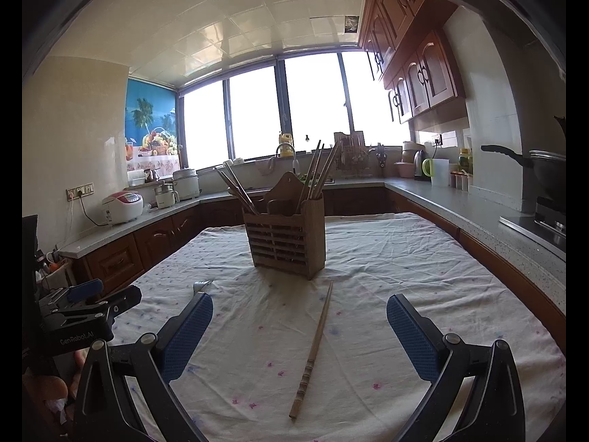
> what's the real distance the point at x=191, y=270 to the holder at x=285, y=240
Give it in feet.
about 0.8 ft
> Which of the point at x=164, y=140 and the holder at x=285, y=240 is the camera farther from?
the point at x=164, y=140
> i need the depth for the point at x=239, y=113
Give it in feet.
about 6.6 ft
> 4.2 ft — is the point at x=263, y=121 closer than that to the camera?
no
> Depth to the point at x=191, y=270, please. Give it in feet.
about 1.4 ft
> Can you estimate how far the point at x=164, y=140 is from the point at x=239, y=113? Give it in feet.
about 3.0 ft
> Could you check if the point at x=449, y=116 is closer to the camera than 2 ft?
no
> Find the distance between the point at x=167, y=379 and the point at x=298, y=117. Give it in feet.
about 7.4 ft
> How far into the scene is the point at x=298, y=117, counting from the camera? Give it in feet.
about 6.4 ft
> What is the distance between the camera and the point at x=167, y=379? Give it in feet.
about 0.2 ft
